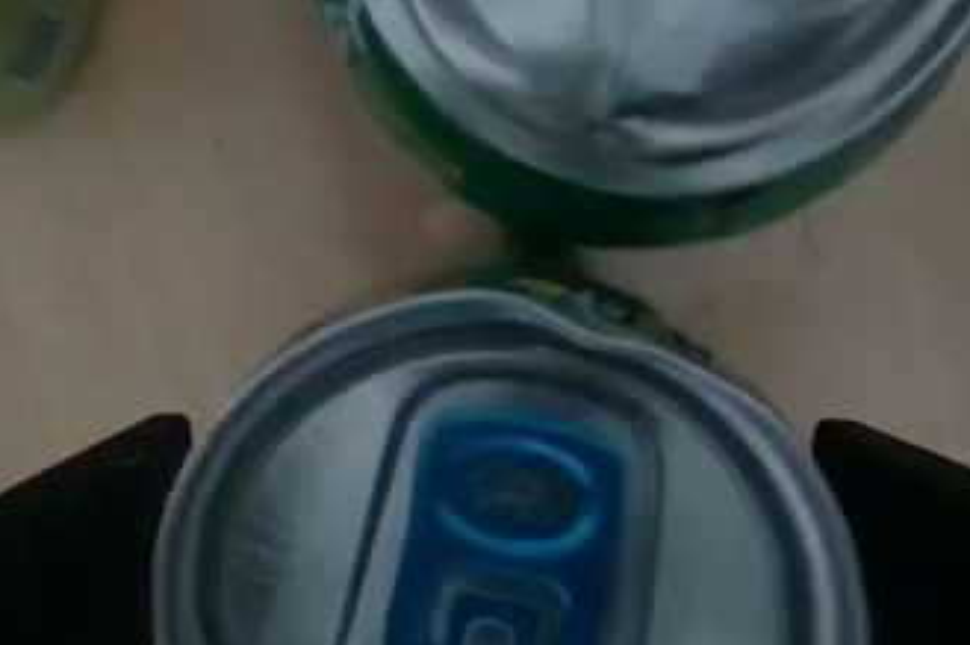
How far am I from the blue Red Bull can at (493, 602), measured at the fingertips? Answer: Approximately 41 mm.
